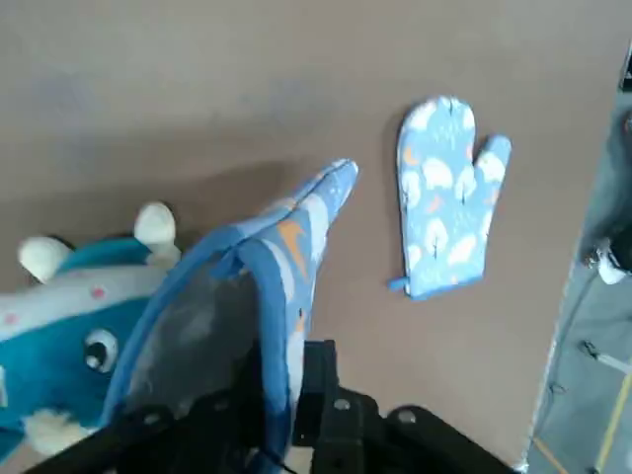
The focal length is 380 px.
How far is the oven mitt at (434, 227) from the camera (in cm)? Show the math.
True size ≈ 25.8 cm
Edges: (419, 299), (463, 103)
Size in pixels = √((463 - 419)² + (299 - 103)²) = 201 px
Distance = focal length · true size / size in pixels = 380 · 25.8 / 201 = 48.8 cm
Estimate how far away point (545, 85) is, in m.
0.504
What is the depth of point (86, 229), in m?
0.366
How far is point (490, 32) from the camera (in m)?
0.449
